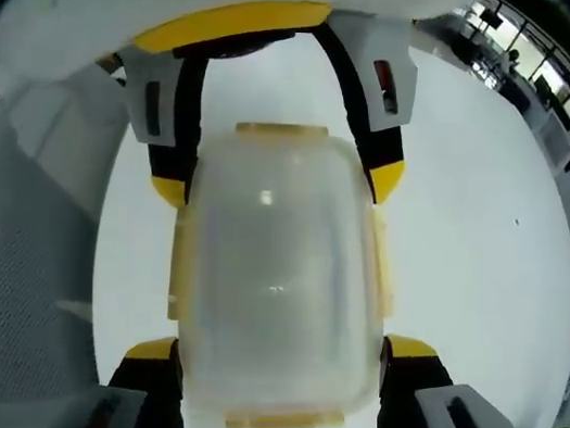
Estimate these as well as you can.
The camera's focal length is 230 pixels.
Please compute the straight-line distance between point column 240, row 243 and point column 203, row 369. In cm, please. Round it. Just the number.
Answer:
8
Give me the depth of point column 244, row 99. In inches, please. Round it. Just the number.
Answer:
10
